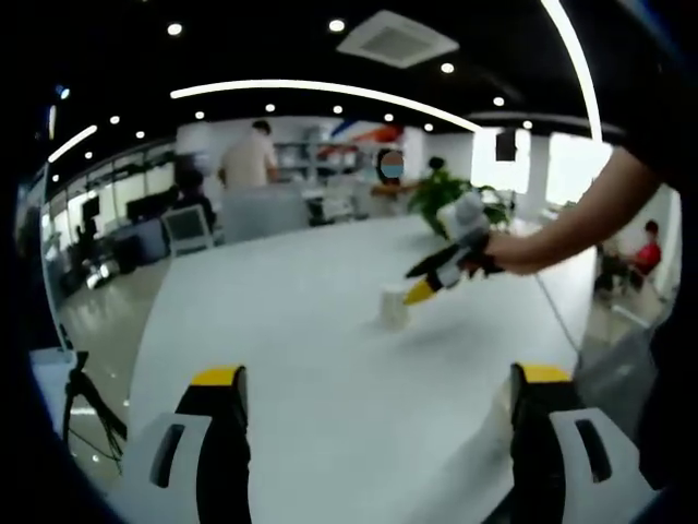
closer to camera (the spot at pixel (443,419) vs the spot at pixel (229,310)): The spot at pixel (443,419)
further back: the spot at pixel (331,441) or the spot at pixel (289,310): The spot at pixel (289,310)
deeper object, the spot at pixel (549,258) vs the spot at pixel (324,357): The spot at pixel (324,357)
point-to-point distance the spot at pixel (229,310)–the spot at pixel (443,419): 50.2 centimetres
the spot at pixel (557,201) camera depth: 372.9 centimetres
